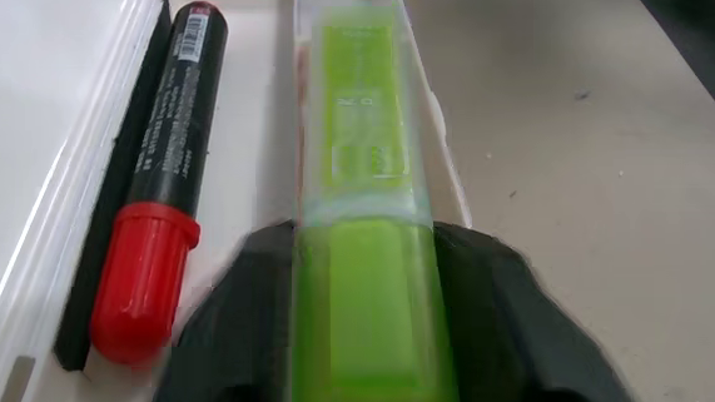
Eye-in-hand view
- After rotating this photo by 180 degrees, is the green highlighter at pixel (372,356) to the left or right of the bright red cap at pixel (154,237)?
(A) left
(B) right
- (A) left
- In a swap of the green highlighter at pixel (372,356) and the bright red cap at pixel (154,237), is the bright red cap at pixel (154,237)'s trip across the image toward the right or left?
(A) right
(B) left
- (A) right
